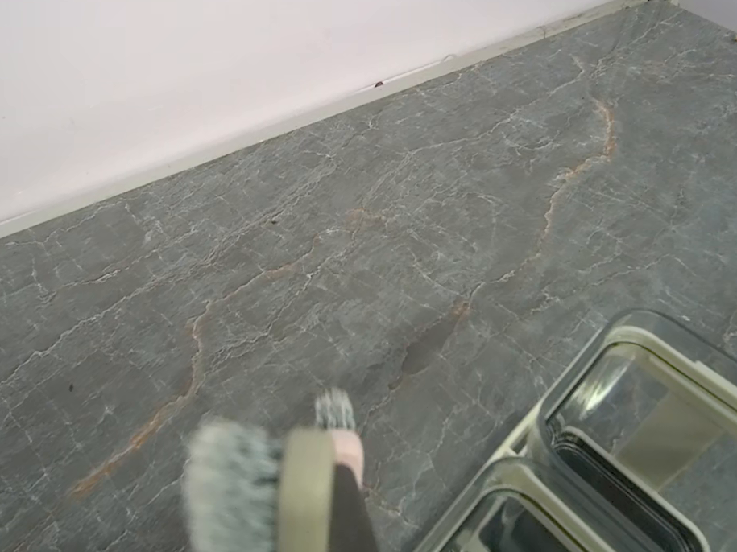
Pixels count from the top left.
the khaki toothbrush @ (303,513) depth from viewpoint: 7.1 cm
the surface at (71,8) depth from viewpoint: 31.9 cm
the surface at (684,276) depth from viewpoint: 38.9 cm
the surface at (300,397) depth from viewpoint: 31.1 cm
